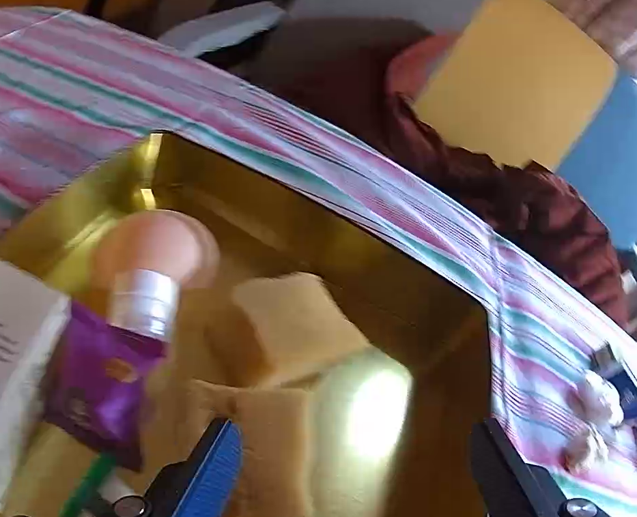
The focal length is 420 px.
camera range to the point at <469, 38> - 82.5cm
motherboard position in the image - not in the image
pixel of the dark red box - no dark red box visible
farther one between the peach-capped bottle and the point at <487, 350> - the point at <487, 350>
